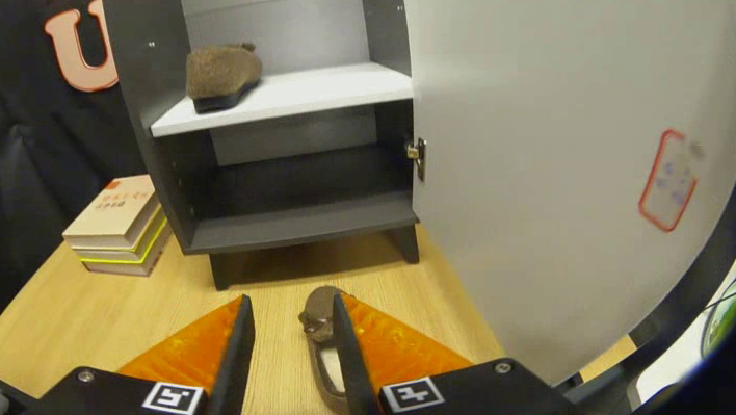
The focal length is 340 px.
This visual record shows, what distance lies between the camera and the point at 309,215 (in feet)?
1.616

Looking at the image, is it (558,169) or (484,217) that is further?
(484,217)

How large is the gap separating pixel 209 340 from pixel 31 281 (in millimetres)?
760

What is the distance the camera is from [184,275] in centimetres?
50.4

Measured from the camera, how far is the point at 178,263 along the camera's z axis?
1.725 feet

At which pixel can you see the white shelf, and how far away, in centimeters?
(325, 87), 41.2 centimeters

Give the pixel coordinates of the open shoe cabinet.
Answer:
(265, 82)

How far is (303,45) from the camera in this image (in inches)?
21.54

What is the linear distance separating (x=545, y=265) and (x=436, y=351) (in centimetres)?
17.0

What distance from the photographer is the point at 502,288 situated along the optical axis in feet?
0.987

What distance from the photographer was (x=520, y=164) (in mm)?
240

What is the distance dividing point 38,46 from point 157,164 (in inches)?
29.43

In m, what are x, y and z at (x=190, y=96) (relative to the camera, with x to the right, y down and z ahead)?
(-0.201, -0.145, 0.333)

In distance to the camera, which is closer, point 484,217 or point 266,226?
point 484,217

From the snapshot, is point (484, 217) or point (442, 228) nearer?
point (484, 217)

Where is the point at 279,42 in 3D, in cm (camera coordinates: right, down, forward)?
(-15.0, -34.1, 53.2)

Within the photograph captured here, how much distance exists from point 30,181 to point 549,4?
116.3 cm

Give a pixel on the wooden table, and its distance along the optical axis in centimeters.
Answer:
(87,312), 41.8 centimeters

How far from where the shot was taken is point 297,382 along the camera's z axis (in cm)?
35.6

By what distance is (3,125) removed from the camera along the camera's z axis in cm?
50.4
